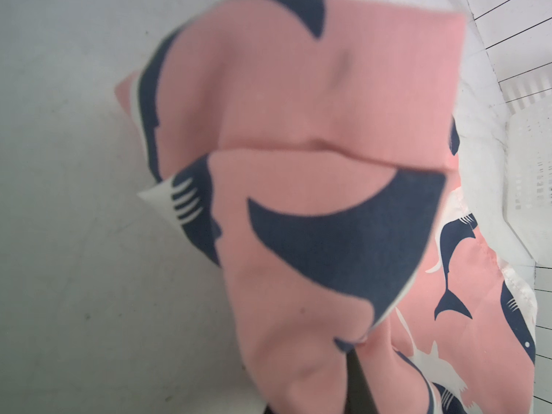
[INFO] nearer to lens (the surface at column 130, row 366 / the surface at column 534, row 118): The surface at column 130, row 366
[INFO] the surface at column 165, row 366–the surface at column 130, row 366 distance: 11 millimeters
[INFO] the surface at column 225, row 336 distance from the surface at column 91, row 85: 95 millimeters
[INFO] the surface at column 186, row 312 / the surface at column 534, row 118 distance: 575 millimeters
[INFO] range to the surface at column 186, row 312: 98 millimeters
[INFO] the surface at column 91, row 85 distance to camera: 84 millimeters
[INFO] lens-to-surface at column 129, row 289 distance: 89 millimeters
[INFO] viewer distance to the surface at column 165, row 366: 94 millimeters
